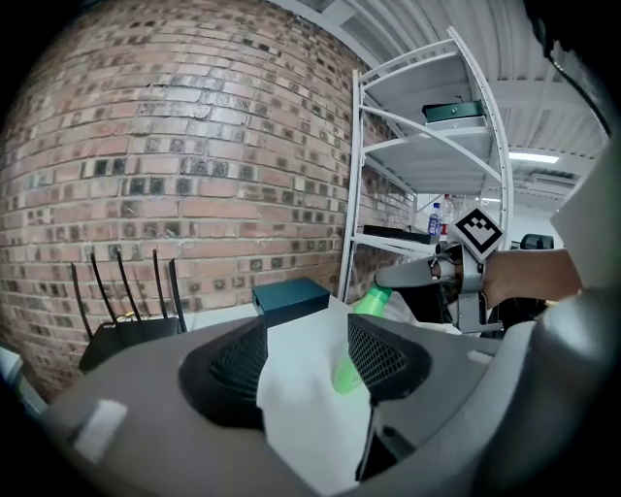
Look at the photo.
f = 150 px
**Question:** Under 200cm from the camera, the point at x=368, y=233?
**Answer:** yes

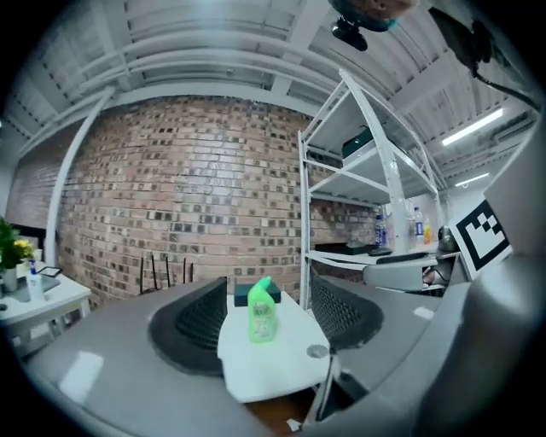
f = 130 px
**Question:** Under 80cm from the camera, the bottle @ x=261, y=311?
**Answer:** yes

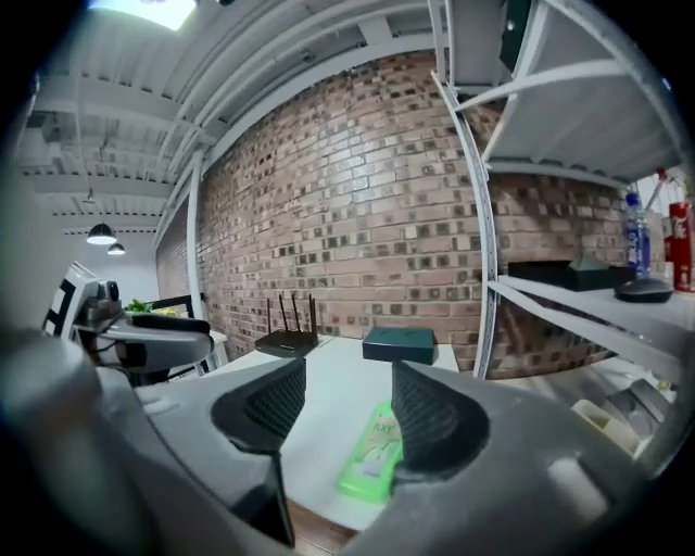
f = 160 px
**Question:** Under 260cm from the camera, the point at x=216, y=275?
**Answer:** yes

